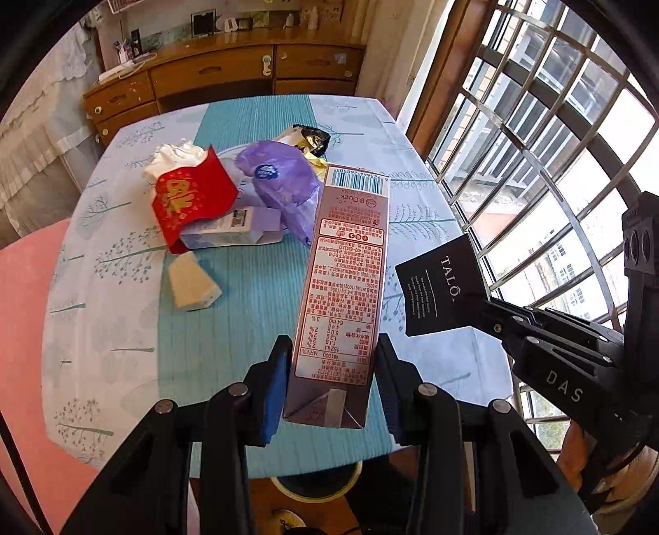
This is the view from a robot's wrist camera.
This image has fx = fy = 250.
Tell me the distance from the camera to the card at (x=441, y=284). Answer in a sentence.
The card at (x=441, y=284) lies at roughly 16 centimeters from the camera.

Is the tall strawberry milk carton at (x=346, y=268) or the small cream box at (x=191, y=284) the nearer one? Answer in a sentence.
Looking at the tall strawberry milk carton at (x=346, y=268) and the small cream box at (x=191, y=284), what sits nearer the lens is the tall strawberry milk carton.

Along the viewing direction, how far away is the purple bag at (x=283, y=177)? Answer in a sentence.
The distance from the camera to the purple bag at (x=283, y=177) is 25 centimeters.

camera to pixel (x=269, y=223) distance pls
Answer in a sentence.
The depth of pixel (x=269, y=223) is 26 centimeters.

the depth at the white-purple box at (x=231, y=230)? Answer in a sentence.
Relative to the camera, the white-purple box at (x=231, y=230) sits at a depth of 24 centimeters.

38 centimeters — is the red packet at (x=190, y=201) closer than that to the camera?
Yes

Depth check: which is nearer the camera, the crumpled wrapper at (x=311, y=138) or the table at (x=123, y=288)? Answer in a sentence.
Weighing the crumpled wrapper at (x=311, y=138) against the table at (x=123, y=288) for camera distance, the nearer is the table.

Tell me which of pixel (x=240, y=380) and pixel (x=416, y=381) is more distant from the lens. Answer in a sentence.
Of pixel (x=240, y=380) and pixel (x=416, y=381), the one sitting further away is pixel (x=240, y=380).

